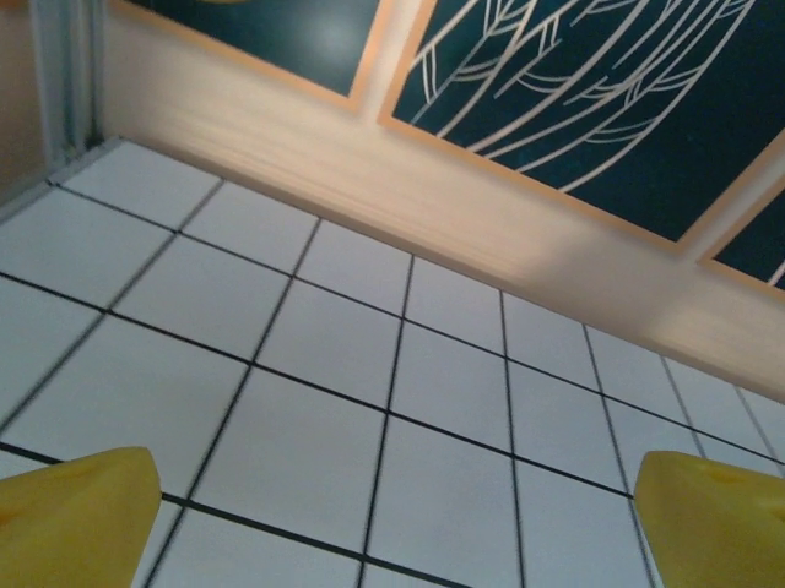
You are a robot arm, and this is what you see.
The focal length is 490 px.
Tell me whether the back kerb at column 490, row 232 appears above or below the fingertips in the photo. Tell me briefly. In the photo, the back kerb at column 490, row 232 is above the fingertips.
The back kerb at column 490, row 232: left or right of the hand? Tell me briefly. That's right.
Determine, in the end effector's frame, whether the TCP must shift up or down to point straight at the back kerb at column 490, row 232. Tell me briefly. Move down.
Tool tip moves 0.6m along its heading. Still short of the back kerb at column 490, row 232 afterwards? No
